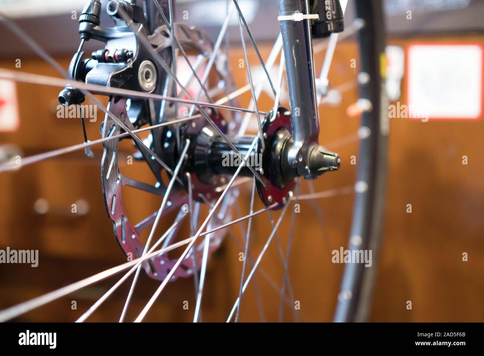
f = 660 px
**Question:** In the real world, how long is the perforated brake disc seen at (164, 151)?
**Answer:** 16.2 cm

**Question:** I'd like the real length of the white zip tie seen at (298, 17), please.
**Answer:** 2.5 cm

